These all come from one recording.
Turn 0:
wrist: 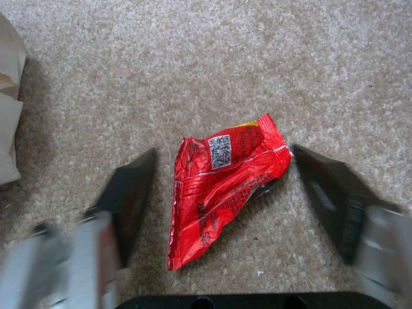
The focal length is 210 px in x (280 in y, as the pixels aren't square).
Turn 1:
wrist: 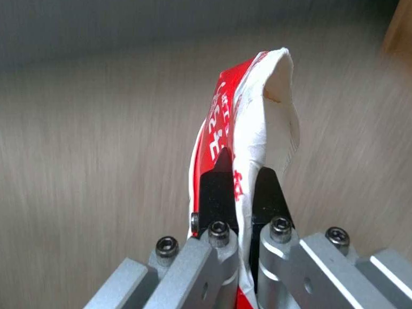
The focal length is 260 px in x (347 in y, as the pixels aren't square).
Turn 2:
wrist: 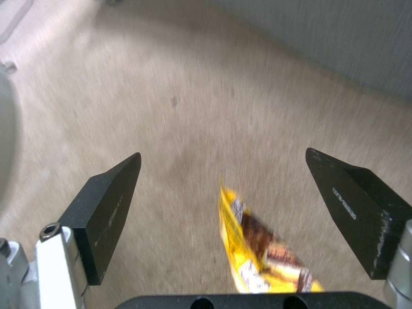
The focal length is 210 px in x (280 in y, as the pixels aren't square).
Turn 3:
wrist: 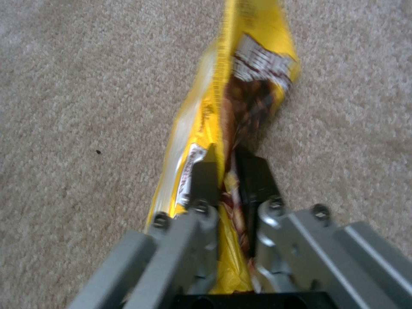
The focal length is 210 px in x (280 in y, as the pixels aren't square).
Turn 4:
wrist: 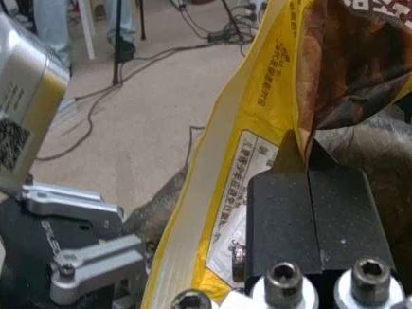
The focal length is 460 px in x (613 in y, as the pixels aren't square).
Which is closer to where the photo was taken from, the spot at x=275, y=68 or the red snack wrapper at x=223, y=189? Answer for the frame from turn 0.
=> The closer one is the red snack wrapper at x=223, y=189.
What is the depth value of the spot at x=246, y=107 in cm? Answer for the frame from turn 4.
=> Maybe 16.0 cm.
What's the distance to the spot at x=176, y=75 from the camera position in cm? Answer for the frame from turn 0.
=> Looks like 16.0 cm.
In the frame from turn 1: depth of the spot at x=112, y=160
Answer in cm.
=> Around 30.9 cm.
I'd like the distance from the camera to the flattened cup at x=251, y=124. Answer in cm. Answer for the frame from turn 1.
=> The depth is 12.1 cm.
